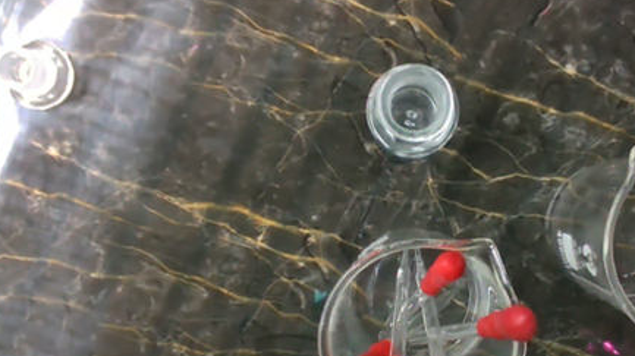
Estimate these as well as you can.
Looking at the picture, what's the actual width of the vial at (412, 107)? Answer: approx. 4.2 cm
